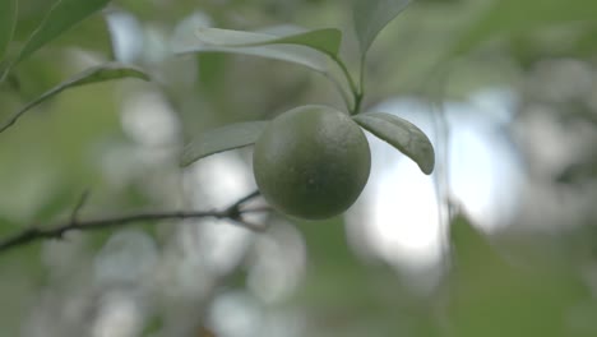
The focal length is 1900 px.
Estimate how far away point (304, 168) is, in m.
0.485
